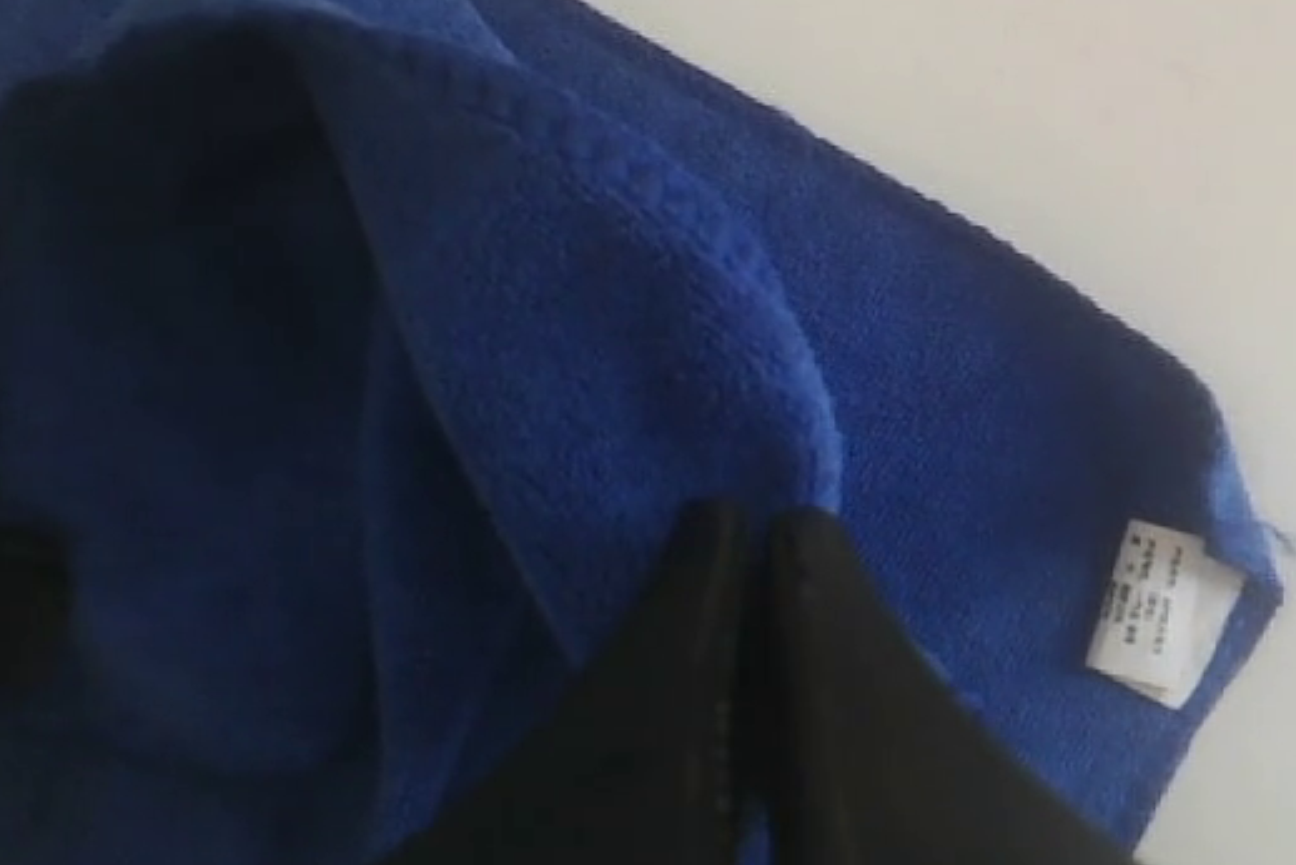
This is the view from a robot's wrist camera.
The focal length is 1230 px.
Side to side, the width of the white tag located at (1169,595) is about 2.0 cm.
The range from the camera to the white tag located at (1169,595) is 19.3 cm.
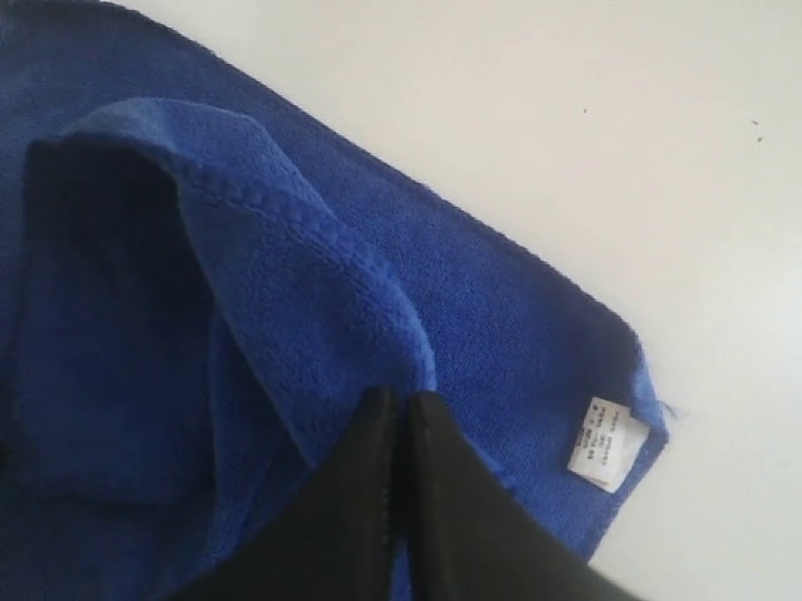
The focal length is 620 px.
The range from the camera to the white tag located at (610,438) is 19.6 cm.
